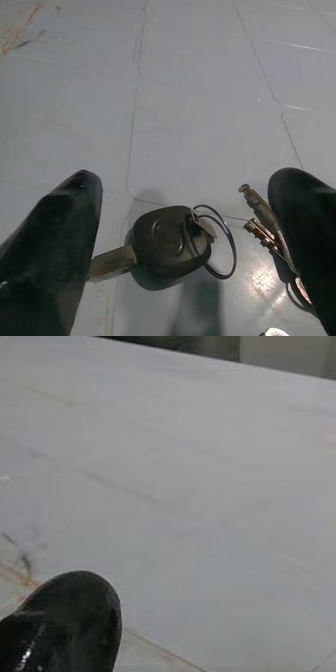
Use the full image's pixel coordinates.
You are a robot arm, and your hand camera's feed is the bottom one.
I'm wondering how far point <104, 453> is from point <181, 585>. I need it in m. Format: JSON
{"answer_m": 0.178}
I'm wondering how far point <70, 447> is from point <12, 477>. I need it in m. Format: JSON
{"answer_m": 0.073}
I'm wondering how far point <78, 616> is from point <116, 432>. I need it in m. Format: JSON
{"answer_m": 0.383}
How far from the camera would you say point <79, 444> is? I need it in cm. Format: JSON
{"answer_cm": 41.8}
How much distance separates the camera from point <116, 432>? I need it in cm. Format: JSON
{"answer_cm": 45.9}
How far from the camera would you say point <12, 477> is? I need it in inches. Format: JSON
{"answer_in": 13.6}
